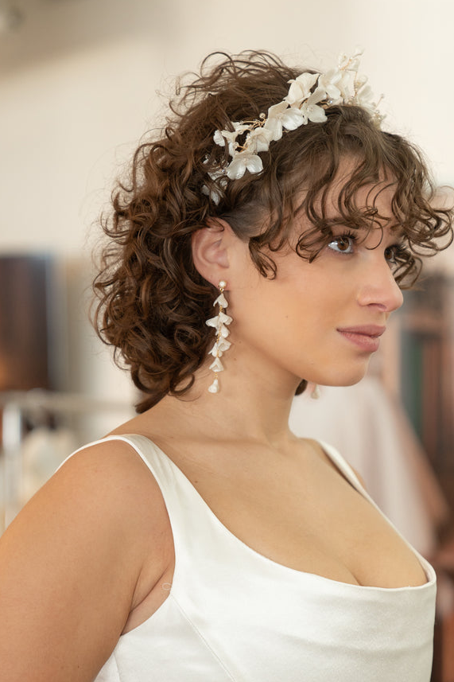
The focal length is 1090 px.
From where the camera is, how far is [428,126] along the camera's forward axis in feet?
9.96

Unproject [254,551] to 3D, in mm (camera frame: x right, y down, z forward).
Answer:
(28, 219, 1126)

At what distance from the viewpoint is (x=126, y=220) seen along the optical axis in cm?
134

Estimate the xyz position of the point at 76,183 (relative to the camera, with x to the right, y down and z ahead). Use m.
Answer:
(-0.56, -0.59, 4.14)

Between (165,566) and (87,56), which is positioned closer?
(165,566)

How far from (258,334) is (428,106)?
1995 mm

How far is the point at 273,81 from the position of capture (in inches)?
51.1

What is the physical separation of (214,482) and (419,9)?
7.26 ft

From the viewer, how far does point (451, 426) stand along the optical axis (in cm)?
262

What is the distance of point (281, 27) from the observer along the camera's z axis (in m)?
3.37

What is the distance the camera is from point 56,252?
3997 millimetres

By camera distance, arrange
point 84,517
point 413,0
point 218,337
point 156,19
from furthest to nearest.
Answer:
point 156,19 > point 413,0 > point 218,337 > point 84,517

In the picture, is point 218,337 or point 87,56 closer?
point 218,337

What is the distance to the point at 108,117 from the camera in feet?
13.2

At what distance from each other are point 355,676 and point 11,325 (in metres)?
3.04

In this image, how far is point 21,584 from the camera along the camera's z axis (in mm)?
1022

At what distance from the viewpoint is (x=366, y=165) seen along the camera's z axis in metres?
1.19

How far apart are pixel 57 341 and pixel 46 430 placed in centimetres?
43

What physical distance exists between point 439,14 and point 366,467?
129cm

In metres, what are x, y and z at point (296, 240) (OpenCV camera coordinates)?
(0.07, -0.11, 1.17)

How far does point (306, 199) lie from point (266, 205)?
0.04 m

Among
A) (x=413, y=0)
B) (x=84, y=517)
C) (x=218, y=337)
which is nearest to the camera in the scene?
(x=84, y=517)

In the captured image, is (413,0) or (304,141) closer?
(304,141)
